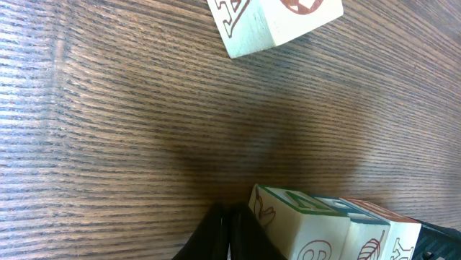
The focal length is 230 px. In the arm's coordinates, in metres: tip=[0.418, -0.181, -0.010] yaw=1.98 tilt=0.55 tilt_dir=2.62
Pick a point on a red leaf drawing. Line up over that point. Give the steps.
Red leaf drawing: pixel (375, 245)
Spot straight below the gripper: (223, 207)
Gap right in the picture ≈ 0.057 m
Gap up in the picture ≈ -0.016 m
Picture right, in the arm's axes = (cos(yaw), sin(yaw)) = (cos(1.98), sin(1.98)) = (-0.398, 0.917)
Picture up, in the arm's axes = (-sin(yaw), cos(yaw)) = (-0.917, -0.398)
Move = gap right * picture right + gap up * picture up = 0.057 * (-0.398, 0.917) + (-0.016) * (-0.917, -0.398) = (-0.008, 0.059) m
New position = tip + move = (0.418, -0.181) + (-0.008, 0.059) = (0.410, -0.122) m
Distance to move = sqrt((-0.008)^2 + 0.059^2) = 0.060 m
Lined up already (within 0.02 m)? 0.060 >= 0.02, so no
